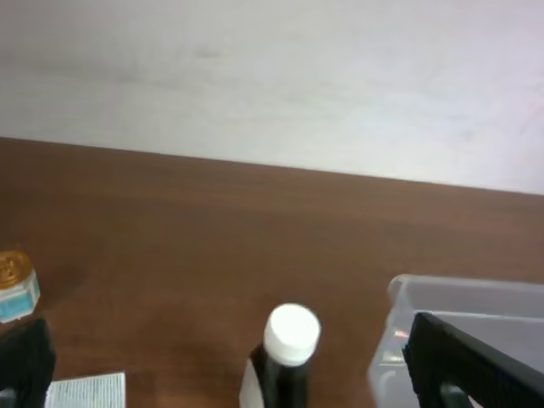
In real life, the one that is shorter in length out of the white cap near x=294, y=326 and the small gold-capped jar is the white cap.
Carrying the dark bottle to the small gold-capped jar means a horizontal move to the left in the frame.
Carrying the small gold-capped jar to the white cap near x=294, y=326 means a horizontal move to the right in the frame.
Vertical direction in the photo, the dark bottle to the small gold-capped jar: up.
